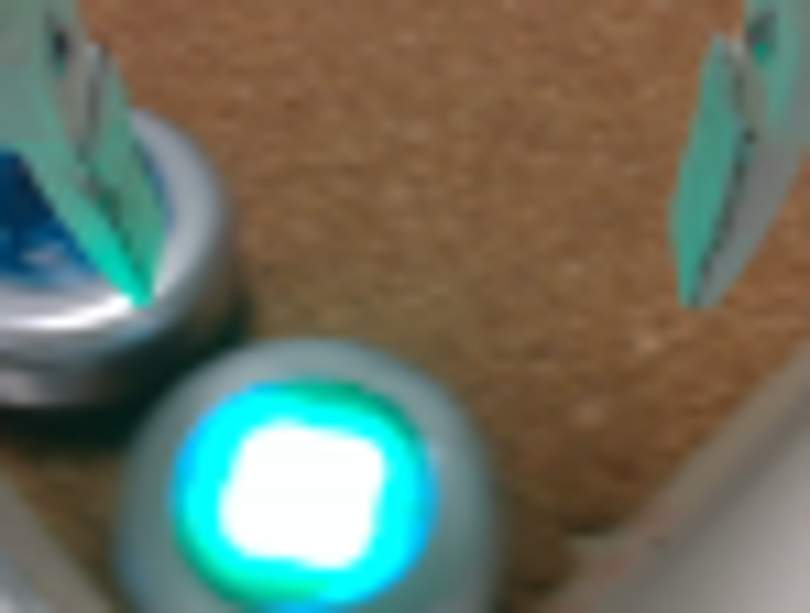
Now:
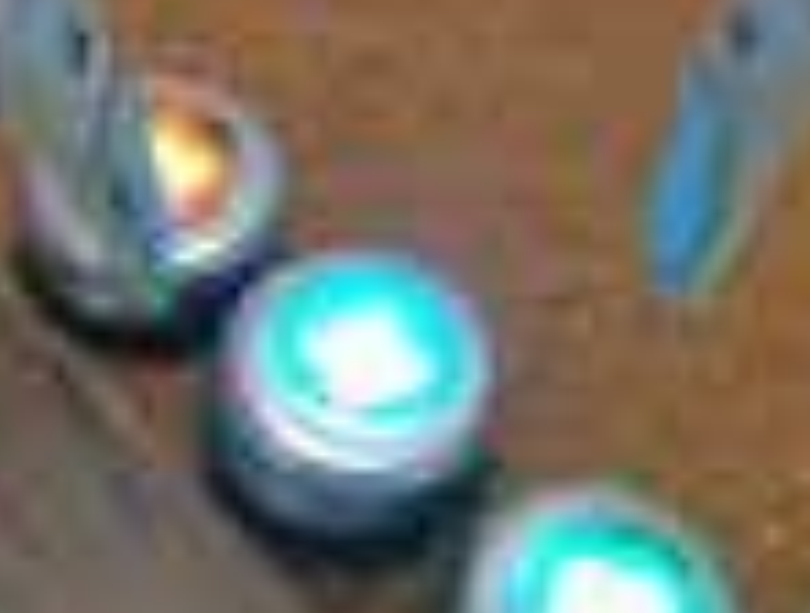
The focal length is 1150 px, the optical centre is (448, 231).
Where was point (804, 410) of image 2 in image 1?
[652, 274]
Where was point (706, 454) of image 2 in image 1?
[524, 327]
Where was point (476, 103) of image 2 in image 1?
out of view
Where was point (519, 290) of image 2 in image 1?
[329, 162]
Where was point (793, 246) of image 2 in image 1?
[664, 98]
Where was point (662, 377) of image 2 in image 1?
[484, 246]
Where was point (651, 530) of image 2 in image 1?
[375, 393]
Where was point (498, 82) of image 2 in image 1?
out of view
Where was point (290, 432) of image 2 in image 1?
out of view
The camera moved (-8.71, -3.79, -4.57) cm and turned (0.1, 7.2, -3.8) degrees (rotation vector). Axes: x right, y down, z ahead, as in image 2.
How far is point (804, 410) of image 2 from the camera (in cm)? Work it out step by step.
Match in image 1: (652, 274)
Lens distortion: small
With the camera's turn undone = (652, 274) rotated by (-0.1, -7.2, 3.8) degrees = (502, 284)
Shift in x = 502 − 804 = -302 px
Pixels from centre = 502 − 448 = 54 px
Depth = (focal length × move right − pixels from centre × move ahead) ÷ shift = (1150 × (-8.71) − 54 × (-4.57)) ÷ (-302) = (-10016.5 − (-246.78)) ÷ (-302) = -9769.72 ÷ (-302) = 32.4 cm
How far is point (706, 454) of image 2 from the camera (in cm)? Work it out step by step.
Match in image 1: (524, 327)
Lens distortion: small
With the camera's turn undone = (524, 327) rotated by (-0.1, -7.2, 3.8) degrees = (373, 329)
Shift in x = 373 − 706 = -333 px
Pixels from centre = 373 − 448 = -75 px
Depth = (focal length × move right − pixels from centre × move ahead) ÷ shift = (1150 × (-8.71) − (-75) × (-4.57)) ÷ (-333) = (-10016.5 − 342.75) ÷ (-333) = -10359.25 ÷ (-333) = 31.1 cm
